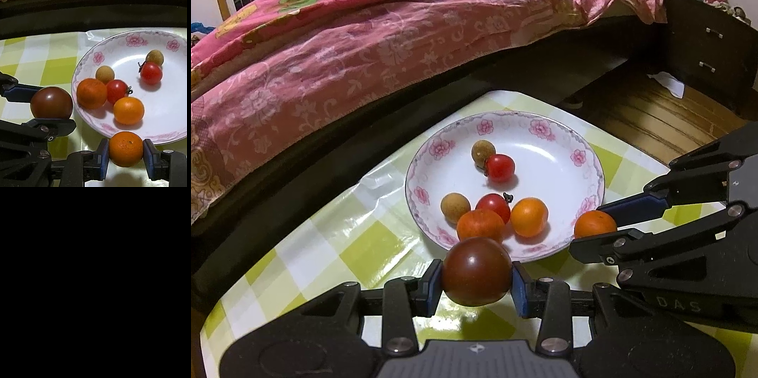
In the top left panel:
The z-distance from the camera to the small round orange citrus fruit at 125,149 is 5.1 inches.
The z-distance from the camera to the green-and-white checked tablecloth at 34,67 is 12.6 inches.
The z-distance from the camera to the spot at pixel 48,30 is 14.5 inches.
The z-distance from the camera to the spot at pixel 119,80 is 8.8 inches.
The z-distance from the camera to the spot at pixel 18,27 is 14.6 inches.
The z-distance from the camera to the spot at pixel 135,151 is 5.1 inches.
